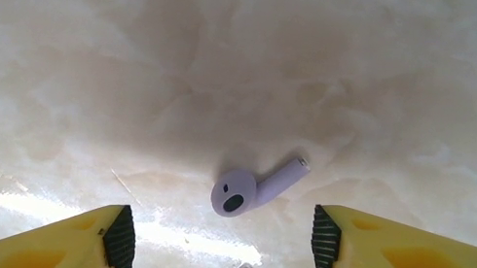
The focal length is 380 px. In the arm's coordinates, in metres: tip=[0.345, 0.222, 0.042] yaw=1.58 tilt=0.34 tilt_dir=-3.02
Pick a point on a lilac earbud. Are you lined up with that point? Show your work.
Lilac earbud: at (238, 194)
Where the gripper would land: (227, 177)
Offset right in the picture ~ 0.004 m
Offset up in the picture ~ -0.006 m
Picture right, in the arm's axes = (cos(yaw), sin(yaw)) = (cos(1.58), sin(1.58)) = (-0.009, 1.000)
Picture up, in the arm's axes = (-sin(yaw), cos(yaw)) = (-1.000, -0.009)
Move = offset right * picture right + offset up * picture up = 0.004 * (-0.009, 1.000) + (-0.006) * (-1.000, -0.009) = (0.006, 0.004) m
Target = tip + move = (0.345, 0.222) + (0.006, 0.004) = (0.351, 0.226) m
Distance to move = sqrt(0.006**2 + 0.004**2) = 0.007 m
Lined up (within 0.02 m)? 0.007 < 0.02, so yes
